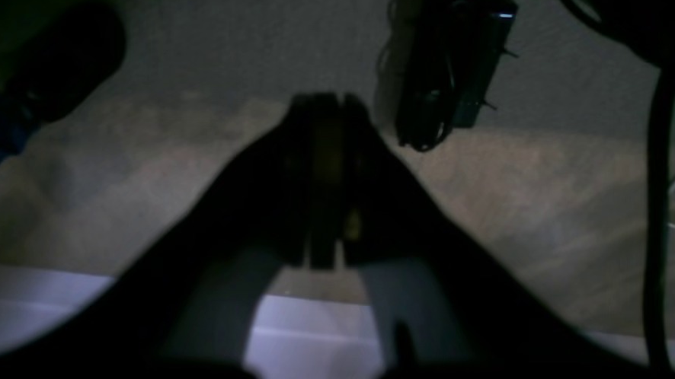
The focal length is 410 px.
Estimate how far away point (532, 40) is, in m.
0.696
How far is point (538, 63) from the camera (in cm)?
72.5
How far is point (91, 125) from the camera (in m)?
0.806
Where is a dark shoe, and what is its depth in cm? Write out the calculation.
Position in the image: (65, 57)
Edge pixels: (23, 100), (118, 14)
Span in the image = sqrt((118 - 23)**2 + (100 - 14)**2) = 128 px
True span ~ 20.3 cm
Distance = focal length * true span / span in the image = 410 * 20.3 / 128 = 65.0 cm
